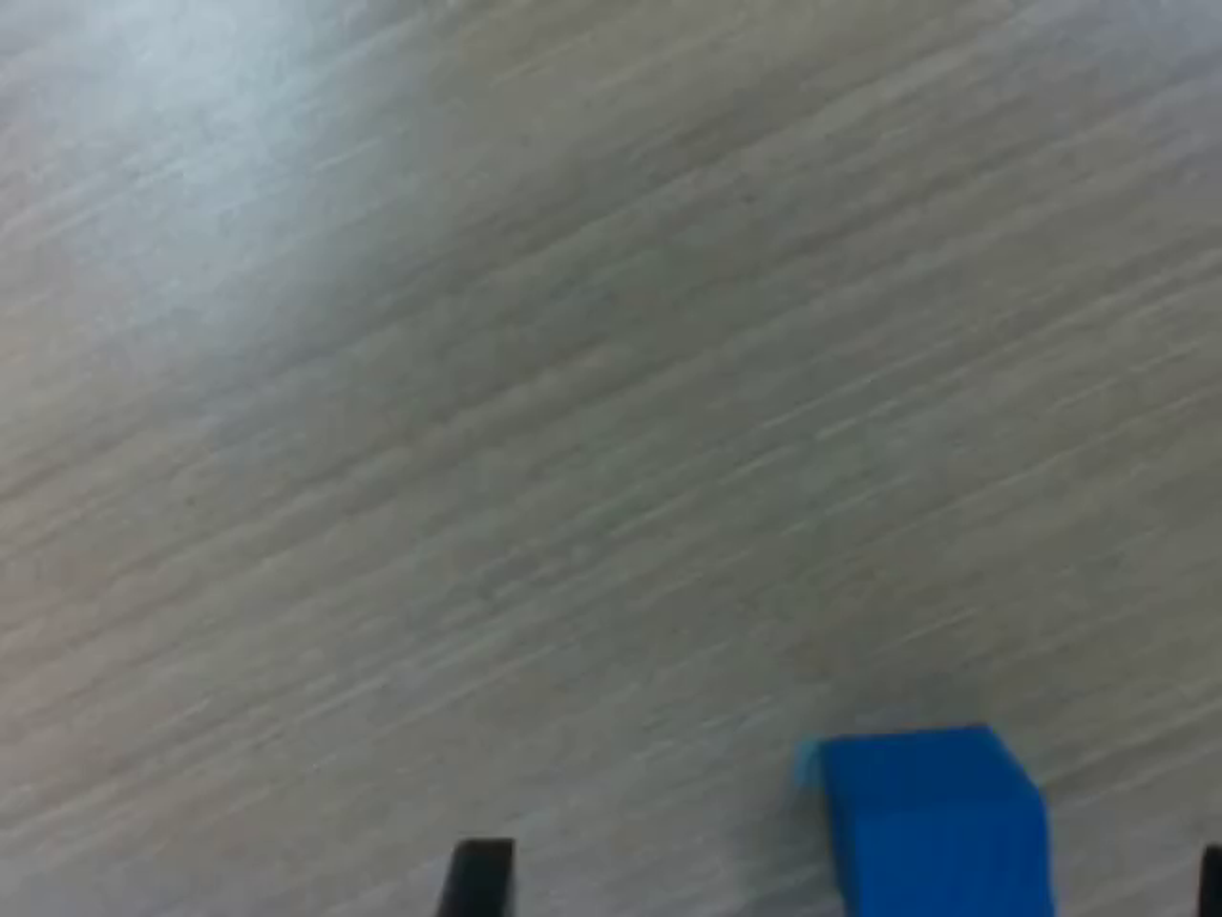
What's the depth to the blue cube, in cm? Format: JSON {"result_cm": 15.2}
